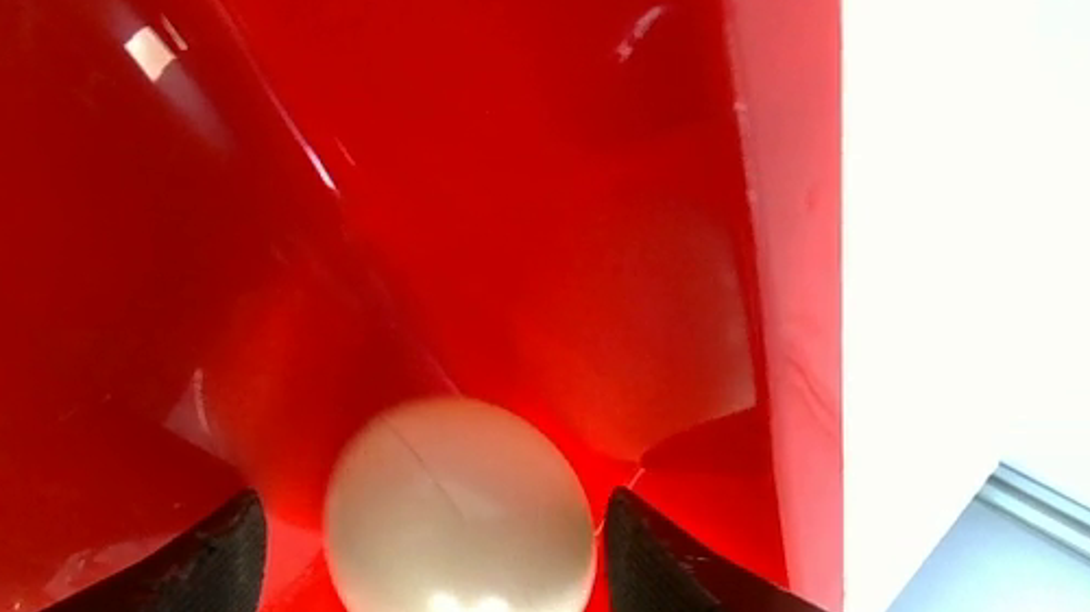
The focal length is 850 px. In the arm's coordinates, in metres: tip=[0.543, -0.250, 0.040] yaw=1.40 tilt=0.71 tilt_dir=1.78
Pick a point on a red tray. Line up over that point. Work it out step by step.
Red tray: pixel (1, 203)
Where the gripper would land: (430, 506)
Gap right in the picture: about -0.048 m
Gap up in the picture: about 0.063 m
Picture right, in the arm's axes = (cos(yaw), sin(yaw)) = (cos(1.40), sin(1.40)) = (0.170, 0.985)
Picture up, in the arm's axes = (-sin(yaw), cos(yaw)) = (-0.985, 0.170)
Move = gap right * picture right + gap up * picture up = -0.048 * (0.170, 0.985) + 0.063 * (-0.985, 0.170) = (-0.070, -0.037) m
New position = tip + move = (0.543, -0.250) + (-0.070, -0.037) = (0.473, -0.287) m
Length of the move = sqrt((-0.070)^2 + (-0.037)^2) = 0.079 m
Lined up before moving (within 0.02 m)? 0.079 >= 0.02, so no
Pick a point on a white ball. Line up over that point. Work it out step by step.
White ball: pixel (456, 565)
Where the gripper would land: (430, 506)
Gap right in the picture: about -0.005 m, ignoring height (the point only appears right of the landing spot because of the viewpoint)
Gap up in the picture: about 0.000 m
Picture right, in the arm's axes = (cos(yaw), sin(yaw)) = (cos(1.40), sin(1.40)) = (0.170, 0.985)
Picture up, in the arm's axes = (-sin(yaw), cos(yaw)) = (-0.985, 0.170)
Move = gap right * picture right + gap up * picture up = -0.005 * (0.170, 0.985) + 0.000 * (-0.985, 0.170) = (-0.001, -0.005) m
New position = tip + move = (0.543, -0.250) + (-0.001, -0.005) = (0.542, -0.255) m
Length of the move = sqrt((-0.001)^2 + (-0.005)^2) = 0.005 m
Lined up before moving (within 0.02 m)? 0.005 < 0.02, so yes
